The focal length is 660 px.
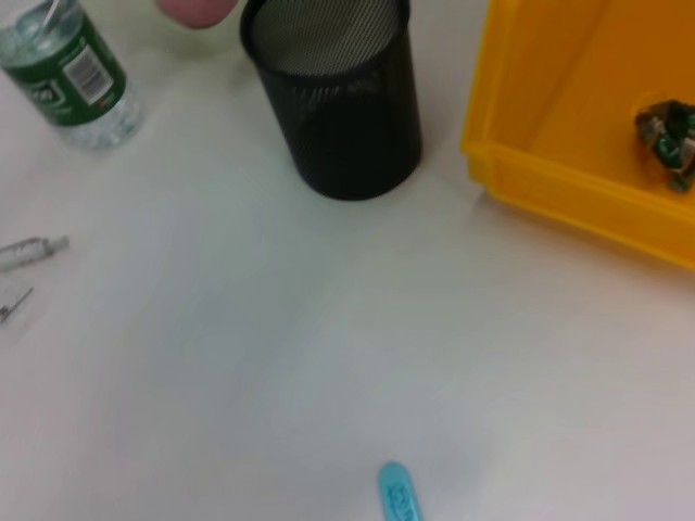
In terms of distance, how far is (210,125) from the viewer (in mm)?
436

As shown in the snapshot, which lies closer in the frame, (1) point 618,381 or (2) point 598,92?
(1) point 618,381

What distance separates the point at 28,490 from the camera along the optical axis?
33.5 cm

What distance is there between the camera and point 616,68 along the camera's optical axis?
0.399 metres

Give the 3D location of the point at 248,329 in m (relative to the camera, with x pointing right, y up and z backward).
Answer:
(-0.058, -0.037, -0.358)

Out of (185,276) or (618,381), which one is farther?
(185,276)

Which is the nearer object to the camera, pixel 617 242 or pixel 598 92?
pixel 617 242

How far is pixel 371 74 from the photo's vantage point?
0.303 meters

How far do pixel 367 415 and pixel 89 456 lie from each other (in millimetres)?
144

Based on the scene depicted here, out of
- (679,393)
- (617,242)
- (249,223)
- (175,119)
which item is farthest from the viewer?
(175,119)

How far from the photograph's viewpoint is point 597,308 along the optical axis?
1.085 ft

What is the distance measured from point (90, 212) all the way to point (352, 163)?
6.98 inches

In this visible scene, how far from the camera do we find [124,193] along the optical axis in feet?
1.379

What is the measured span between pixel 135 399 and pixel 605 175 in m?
0.281

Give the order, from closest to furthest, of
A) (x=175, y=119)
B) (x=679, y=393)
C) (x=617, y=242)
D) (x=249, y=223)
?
1. (x=679, y=393)
2. (x=617, y=242)
3. (x=249, y=223)
4. (x=175, y=119)

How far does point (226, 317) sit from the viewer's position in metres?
0.364

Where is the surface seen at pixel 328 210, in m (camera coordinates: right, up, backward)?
(-0.016, 0.031, -0.387)

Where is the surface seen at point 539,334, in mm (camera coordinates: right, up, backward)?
(92, -37, -329)

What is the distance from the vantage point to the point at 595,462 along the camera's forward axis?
0.296m

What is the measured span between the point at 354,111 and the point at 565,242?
132 mm

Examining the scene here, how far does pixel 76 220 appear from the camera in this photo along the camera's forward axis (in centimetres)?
41.6

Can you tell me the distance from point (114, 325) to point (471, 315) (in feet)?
0.653

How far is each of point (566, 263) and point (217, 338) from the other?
0.190 m
